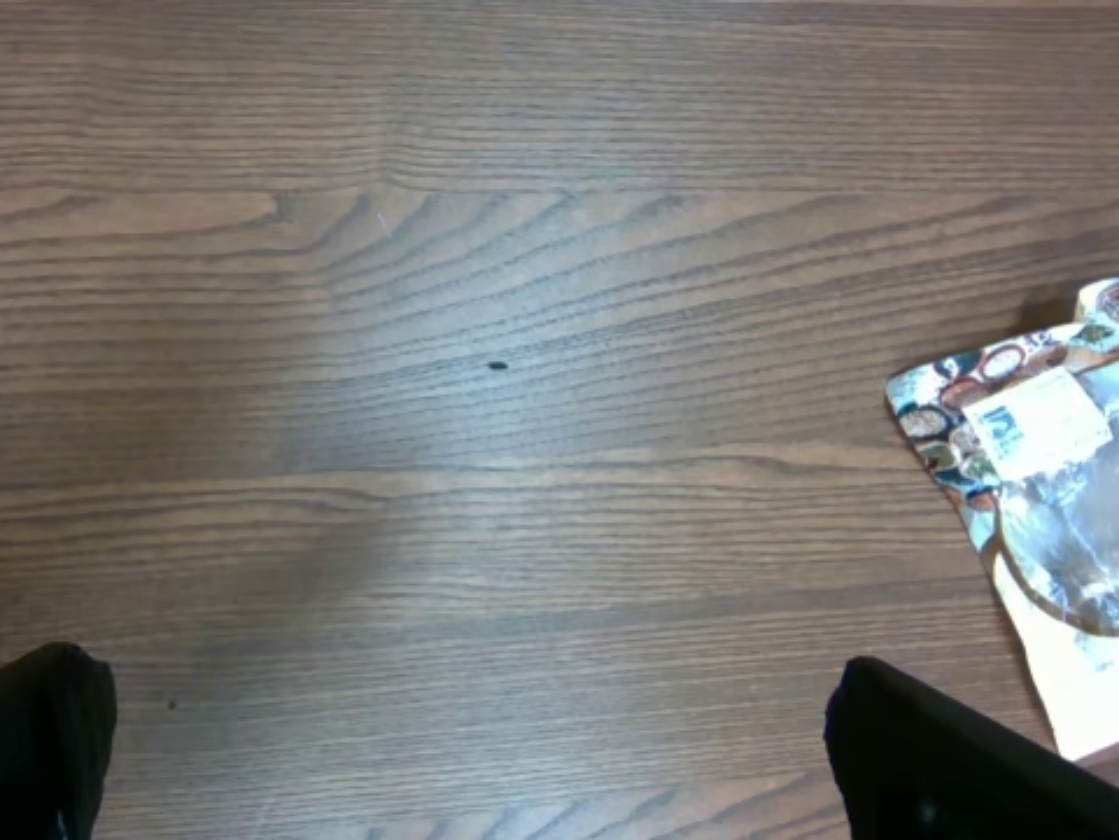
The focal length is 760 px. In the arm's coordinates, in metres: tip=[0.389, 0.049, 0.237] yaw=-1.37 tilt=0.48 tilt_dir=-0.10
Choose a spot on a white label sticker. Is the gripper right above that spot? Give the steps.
White label sticker: at (1038, 423)
Spot straight below the gripper: (378, 495)
Error right in the image ≈ 0.305 m
Error up in the image ≈ 0.036 m
Image right, in the arm's axes = (cos(yaw), sin(yaw)) = (cos(-1.37), sin(-1.37)) = (0.199, -0.980)
Image up, in the arm's axes = (-sin(yaw), cos(yaw)) = (0.980, 0.199)
Move = error right * image right + error up * image up = 0.305 * (0.199, -0.980) + 0.036 * (0.980, 0.199) = (0.096, -0.292) m
Goal = tip + move = (0.389, 0.049) + (0.096, -0.292) = (0.485, -0.243) m
Distance to move = sqrt(0.096^2 + (-0.292)^2) = 0.307 m
Lined up (within 0.02 m)? 0.307 >= 0.02, so no
